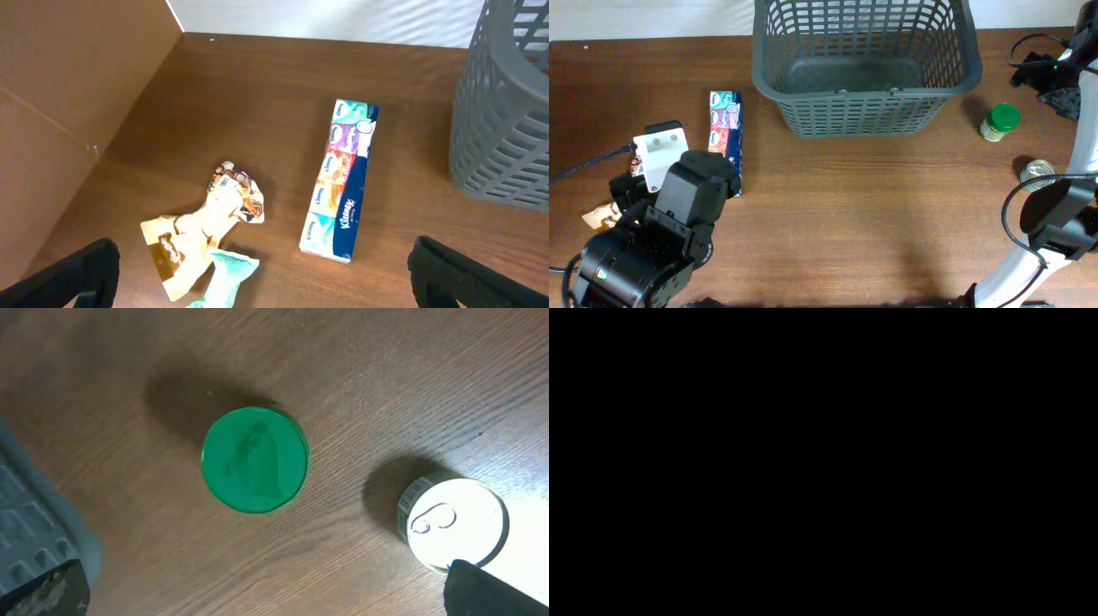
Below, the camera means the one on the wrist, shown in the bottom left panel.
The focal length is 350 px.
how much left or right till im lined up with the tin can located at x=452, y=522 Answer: 13.7 cm right to line up with the tin can located at x=452, y=522.
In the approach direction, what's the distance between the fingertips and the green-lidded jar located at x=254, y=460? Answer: 11.6 cm from the fingertips.
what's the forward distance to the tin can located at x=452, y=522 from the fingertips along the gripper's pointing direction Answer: Estimated 14.2 cm.
